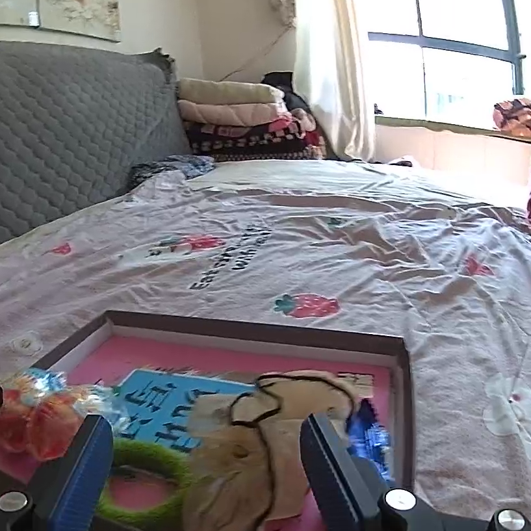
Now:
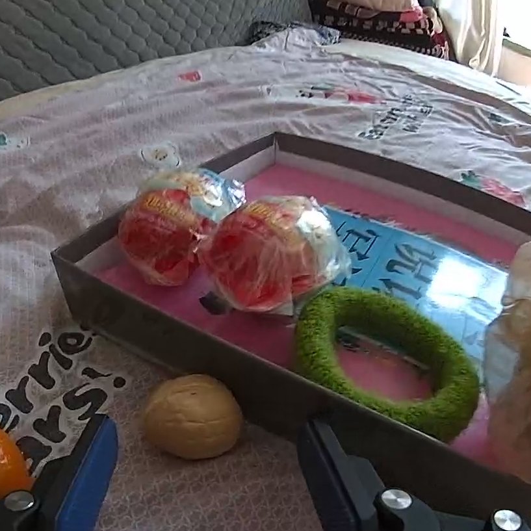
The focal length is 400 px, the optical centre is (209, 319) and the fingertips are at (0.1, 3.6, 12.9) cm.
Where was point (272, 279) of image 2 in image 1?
[59, 443]
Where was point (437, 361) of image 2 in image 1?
[176, 480]
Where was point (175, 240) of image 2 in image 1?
[15, 423]
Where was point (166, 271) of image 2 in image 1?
[15, 442]
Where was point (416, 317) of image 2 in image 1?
[162, 453]
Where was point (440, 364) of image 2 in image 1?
[178, 482]
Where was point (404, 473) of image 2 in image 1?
out of view
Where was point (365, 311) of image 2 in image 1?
[130, 454]
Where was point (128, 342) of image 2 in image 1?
[2, 489]
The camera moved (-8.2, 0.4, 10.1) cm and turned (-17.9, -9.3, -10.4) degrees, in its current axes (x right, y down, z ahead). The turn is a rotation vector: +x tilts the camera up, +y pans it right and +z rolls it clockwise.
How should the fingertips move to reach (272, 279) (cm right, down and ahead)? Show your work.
Match in image 1: (59, 443)
Lens distortion: too large to triangulate
Depth ≈ 14.6 cm
Right of the camera = (x - centre x) * depth / focal length = (272 - 209) * 14.6 / 400 = 2.3 cm
Down from the camera = (y - centre y) * depth / focal length = (279 - 319) * 14.6 / 400 = -1.5 cm
Offset = (right, down, depth) - fingertips = (2.3, -1.5, 14.6) - (0.1, 3.6, 12.9) = (2.2, -5.1, 1.7) cm
Between the fingers? no
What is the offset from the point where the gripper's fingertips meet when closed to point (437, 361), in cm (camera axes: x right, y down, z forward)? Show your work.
Match in image 1: (176, 480)
Lens distortion: too large to triangulate
Depth ≈ 13.9 cm
Right of the camera ≈ 9.0 cm
Down from the camera ≈ 1.6 cm
Offset = (right, down, depth) - fingertips = (9.0, 1.6, 13.9) - (0.1, 3.6, 12.9) = (8.9, -2.0, 1.0) cm
Between the fingers? no
